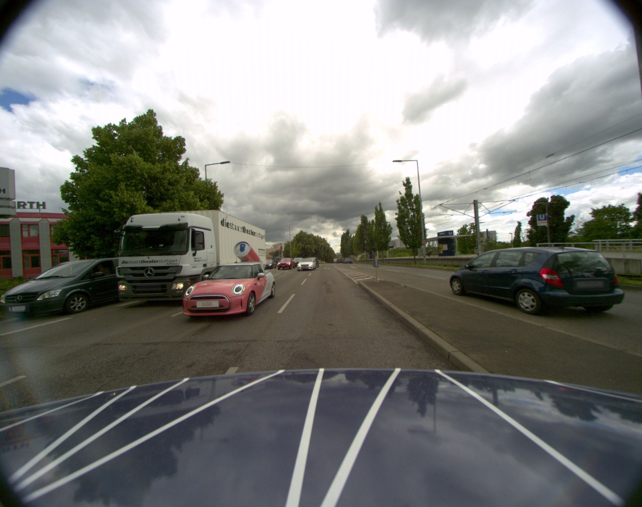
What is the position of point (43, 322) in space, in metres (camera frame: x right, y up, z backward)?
(-8.68, -2.06, -7.01)

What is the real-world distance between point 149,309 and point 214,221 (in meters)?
4.06

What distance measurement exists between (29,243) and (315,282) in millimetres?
33508

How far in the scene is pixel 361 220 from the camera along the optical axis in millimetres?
48434

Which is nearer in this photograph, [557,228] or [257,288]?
[257,288]

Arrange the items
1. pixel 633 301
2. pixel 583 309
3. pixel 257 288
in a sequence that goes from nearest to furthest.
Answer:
pixel 633 301 < pixel 583 309 < pixel 257 288

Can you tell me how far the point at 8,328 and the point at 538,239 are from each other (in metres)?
59.0

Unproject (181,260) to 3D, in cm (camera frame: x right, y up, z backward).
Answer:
(-467, -14, -747)

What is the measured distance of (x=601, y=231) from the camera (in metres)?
26.1

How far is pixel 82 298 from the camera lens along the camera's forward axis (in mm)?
7655

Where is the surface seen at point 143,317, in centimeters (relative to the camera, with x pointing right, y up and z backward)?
(-541, -185, -682)

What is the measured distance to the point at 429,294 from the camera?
8.90 metres

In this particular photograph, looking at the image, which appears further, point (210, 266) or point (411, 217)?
point (411, 217)

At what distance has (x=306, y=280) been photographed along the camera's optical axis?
15.1 meters

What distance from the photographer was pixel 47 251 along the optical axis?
82.5 ft

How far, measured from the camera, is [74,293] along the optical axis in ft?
24.1

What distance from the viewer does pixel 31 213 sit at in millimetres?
25011

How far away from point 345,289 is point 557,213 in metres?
50.2

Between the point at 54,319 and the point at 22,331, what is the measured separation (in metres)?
1.39

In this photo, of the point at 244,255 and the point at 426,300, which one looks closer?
the point at 426,300

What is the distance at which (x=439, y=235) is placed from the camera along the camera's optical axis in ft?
110

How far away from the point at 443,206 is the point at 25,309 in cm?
3021

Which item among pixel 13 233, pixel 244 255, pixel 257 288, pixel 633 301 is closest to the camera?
pixel 633 301
